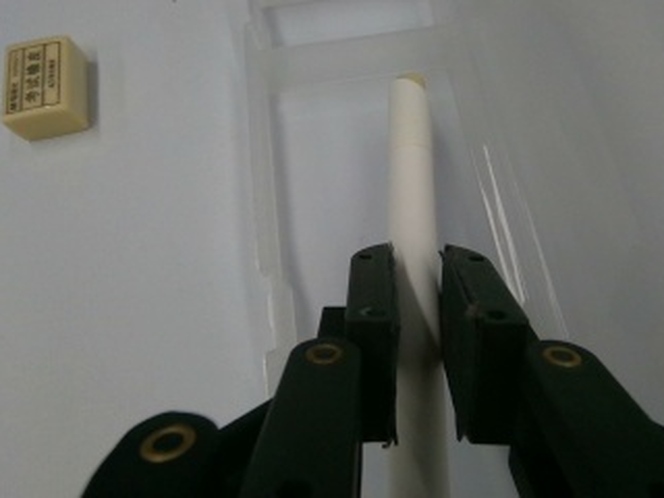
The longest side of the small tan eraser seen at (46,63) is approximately 3.5 centimeters.
